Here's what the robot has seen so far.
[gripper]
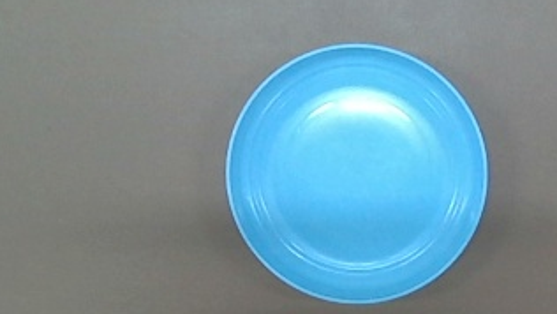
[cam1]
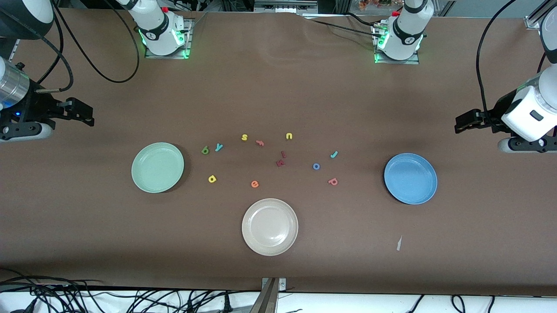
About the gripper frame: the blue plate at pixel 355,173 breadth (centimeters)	19.9
